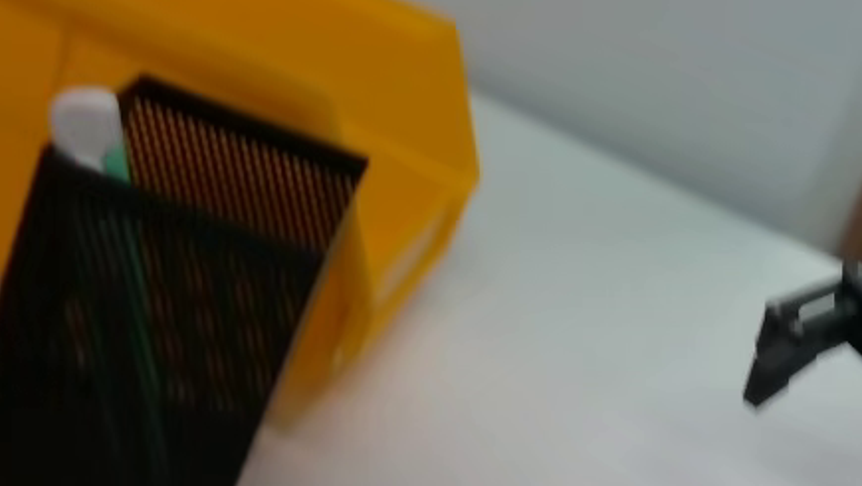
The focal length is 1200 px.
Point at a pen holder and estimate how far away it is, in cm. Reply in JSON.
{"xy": [157, 288], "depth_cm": 30.2}
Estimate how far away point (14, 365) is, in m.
0.308
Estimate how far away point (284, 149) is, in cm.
36.1
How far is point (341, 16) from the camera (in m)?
0.500
